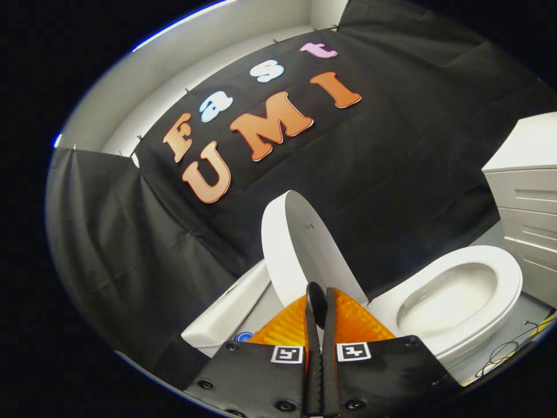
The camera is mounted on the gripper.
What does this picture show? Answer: A wide-angle view from a gripper facing a white toilet with its lid up, in front of a black cloth backdrop with colourful letters on it.
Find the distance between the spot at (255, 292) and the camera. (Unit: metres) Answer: 0.358 metres
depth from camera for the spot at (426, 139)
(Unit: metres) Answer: 0.735 metres
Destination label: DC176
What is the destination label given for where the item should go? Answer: DC176
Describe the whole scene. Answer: A gripper with orange and black parts reaches in from the bottom of a round fisheye view, towards a white toilet. Behind it hangs a black cloth with letters spelling "Fast UMI", and a white drawer unit stands on the right. Some cables lie on the floor near the lower right.
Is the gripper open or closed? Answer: The gripper looks closed, or very nearly so.
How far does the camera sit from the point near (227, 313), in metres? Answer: 0.275 metres
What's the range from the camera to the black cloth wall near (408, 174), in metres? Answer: 0.793 metres
